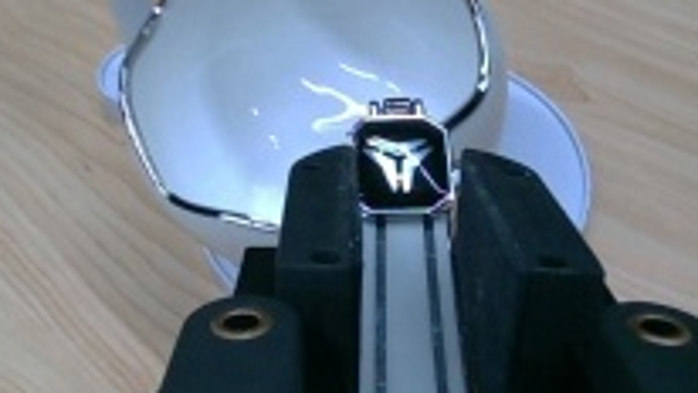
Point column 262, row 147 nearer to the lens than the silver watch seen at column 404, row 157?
No
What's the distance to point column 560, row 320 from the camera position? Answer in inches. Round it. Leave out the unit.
3
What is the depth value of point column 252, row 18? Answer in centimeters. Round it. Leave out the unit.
29
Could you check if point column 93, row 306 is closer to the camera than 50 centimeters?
Yes
